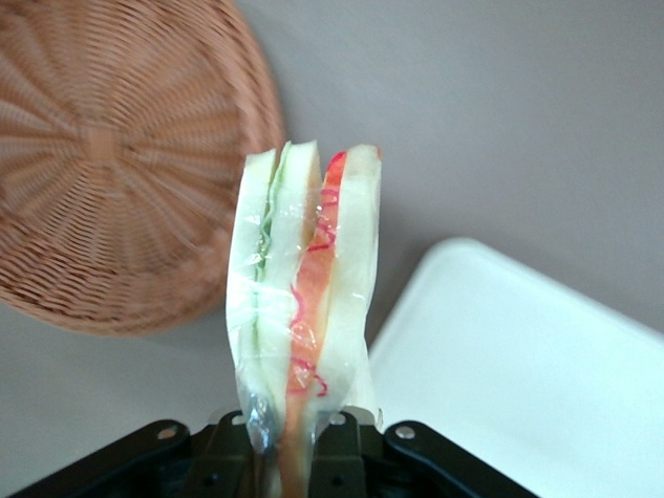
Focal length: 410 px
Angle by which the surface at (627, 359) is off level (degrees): 1 degree
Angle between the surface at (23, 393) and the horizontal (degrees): 0 degrees
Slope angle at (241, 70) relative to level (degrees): 62 degrees
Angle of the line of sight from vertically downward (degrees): 16 degrees
